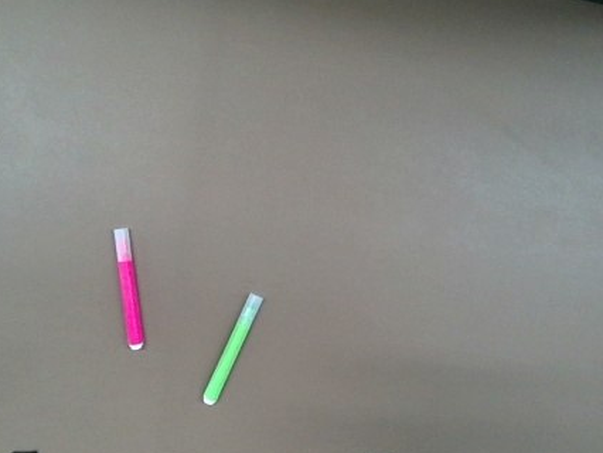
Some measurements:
**Question:** Depth to the point at (275, 290), please. Roughly is fine.
**Answer:** 24 inches

**Question:** How far does the camera sit from the point at (203, 285)? Roughly is fine.
**Answer:** 23 inches

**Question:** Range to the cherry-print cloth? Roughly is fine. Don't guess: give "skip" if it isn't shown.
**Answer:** skip

